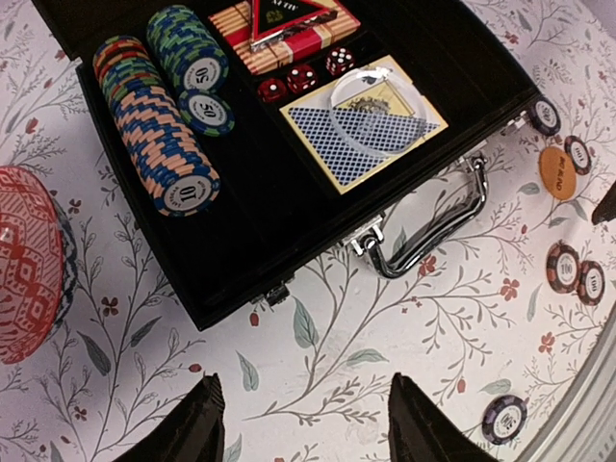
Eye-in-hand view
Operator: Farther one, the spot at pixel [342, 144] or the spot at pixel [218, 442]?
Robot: The spot at pixel [342, 144]
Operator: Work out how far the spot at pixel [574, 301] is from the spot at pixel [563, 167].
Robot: Around 11.7cm
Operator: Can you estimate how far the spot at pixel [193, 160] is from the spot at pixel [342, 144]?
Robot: Around 8.5cm
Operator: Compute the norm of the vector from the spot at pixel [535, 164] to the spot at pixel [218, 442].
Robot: Around 28.8cm
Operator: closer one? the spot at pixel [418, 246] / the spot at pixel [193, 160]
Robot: The spot at pixel [193, 160]
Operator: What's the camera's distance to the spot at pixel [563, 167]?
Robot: Around 22.6cm
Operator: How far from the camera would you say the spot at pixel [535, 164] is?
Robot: Around 22.6cm
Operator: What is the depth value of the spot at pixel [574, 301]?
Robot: Around 20.9cm
